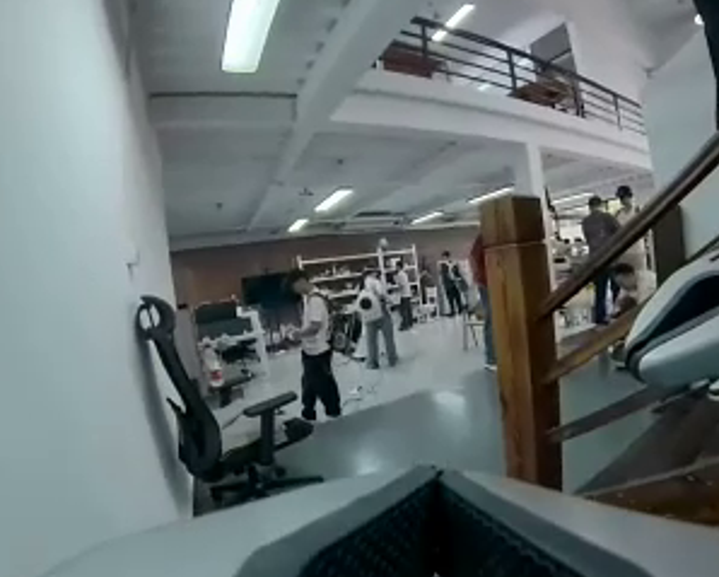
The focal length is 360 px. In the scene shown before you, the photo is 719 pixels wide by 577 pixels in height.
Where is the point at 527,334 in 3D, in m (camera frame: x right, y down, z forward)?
(0.513, 0.143, 1.033)

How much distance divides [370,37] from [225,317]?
14.119 ft

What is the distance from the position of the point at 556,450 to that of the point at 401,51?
3730 millimetres

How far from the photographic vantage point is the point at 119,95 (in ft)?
4.641

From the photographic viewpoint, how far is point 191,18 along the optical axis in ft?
5.391

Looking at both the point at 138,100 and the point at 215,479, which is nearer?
the point at 215,479

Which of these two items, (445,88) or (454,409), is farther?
(445,88)

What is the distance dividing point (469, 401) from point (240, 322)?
355.7 cm

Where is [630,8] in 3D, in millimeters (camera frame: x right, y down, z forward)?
(4407, -4953, 4227)

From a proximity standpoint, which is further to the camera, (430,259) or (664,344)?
(430,259)

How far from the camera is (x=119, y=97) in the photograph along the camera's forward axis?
1.423m

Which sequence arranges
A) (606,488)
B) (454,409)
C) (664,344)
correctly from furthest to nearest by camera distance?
(454,409) → (606,488) → (664,344)

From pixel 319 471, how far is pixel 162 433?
913 mm

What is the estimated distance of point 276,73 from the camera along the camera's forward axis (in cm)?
235.5

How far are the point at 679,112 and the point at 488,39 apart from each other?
276.3 centimetres

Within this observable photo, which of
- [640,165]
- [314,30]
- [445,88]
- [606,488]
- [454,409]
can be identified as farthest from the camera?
[640,165]

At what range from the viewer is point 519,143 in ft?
11.542

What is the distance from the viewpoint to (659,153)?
1.624 meters

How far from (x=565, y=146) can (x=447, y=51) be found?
1790mm

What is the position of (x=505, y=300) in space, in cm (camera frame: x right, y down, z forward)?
(46.0, 3.8, 108.6)

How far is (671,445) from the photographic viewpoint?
1023mm

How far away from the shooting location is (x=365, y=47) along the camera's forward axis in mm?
1788

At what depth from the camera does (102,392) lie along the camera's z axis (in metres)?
0.927
